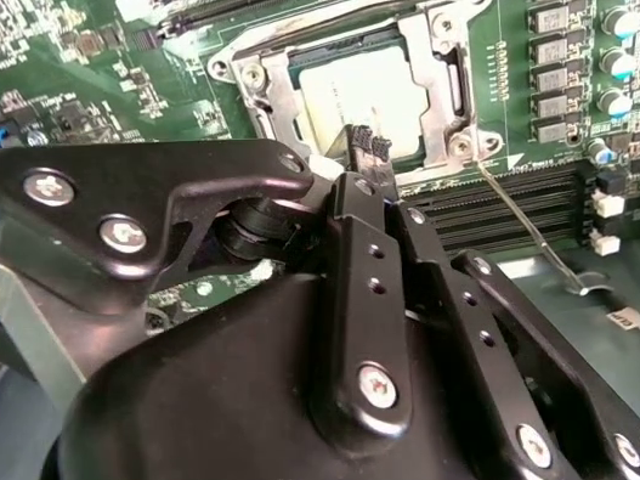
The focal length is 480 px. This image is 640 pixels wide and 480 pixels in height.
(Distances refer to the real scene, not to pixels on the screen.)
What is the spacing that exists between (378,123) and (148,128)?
0.311 ft

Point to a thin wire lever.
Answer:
[524,219]

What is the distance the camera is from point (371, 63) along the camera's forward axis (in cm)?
17.2

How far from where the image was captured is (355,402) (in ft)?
0.207

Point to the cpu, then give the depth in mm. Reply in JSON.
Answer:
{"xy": [355, 90], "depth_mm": 178}

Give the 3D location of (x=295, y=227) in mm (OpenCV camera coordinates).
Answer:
(-6, -3, 120)

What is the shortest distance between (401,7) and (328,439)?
0.491ft

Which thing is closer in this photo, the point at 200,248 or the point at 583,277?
the point at 200,248

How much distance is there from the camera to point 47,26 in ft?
0.582

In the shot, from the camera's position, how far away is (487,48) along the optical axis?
174 mm

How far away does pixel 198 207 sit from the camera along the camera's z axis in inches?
3.79

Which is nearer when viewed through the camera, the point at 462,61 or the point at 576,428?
the point at 576,428

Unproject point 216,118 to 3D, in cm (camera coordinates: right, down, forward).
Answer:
(-4.2, -4.9, 19.6)

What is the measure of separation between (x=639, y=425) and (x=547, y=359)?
0.068 feet

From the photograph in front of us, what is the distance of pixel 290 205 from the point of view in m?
0.116

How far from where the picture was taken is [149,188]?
0.085 metres

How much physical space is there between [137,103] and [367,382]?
0.167m

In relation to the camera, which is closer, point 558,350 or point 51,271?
point 51,271

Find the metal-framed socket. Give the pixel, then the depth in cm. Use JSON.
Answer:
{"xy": [440, 68], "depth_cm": 17.3}

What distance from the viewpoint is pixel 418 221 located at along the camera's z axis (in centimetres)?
13.2
